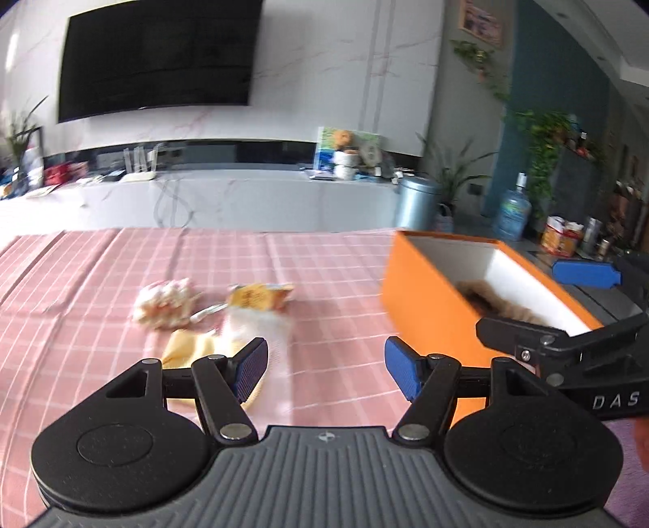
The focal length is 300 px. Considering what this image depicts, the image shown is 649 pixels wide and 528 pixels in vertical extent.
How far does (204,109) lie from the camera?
4.581ft

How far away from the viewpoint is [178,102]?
125.3cm

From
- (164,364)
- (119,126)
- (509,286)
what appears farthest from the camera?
(119,126)

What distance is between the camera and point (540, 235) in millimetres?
2245

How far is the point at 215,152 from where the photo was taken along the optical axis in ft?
5.098

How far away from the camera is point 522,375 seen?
7.3 cm

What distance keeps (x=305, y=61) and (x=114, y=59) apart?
108.2 cm

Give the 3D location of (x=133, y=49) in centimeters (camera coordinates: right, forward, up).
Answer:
(-100.6, 100.5, 115.8)

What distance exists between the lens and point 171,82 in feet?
3.884

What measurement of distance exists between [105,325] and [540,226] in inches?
116.56

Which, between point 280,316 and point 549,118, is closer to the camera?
point 280,316

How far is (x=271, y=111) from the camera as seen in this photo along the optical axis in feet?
4.969

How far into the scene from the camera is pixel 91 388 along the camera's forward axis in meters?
0.226

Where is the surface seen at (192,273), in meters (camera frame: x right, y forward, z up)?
(-0.212, 0.448, -0.003)

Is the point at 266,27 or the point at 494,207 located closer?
the point at 266,27

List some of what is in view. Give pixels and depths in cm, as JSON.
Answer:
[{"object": "orange box", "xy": [429, 300], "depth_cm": 31.6}, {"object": "pink checked worktop", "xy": [333, 260], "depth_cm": 55.1}]

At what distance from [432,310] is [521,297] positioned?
209mm

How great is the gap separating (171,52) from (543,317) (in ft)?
5.876
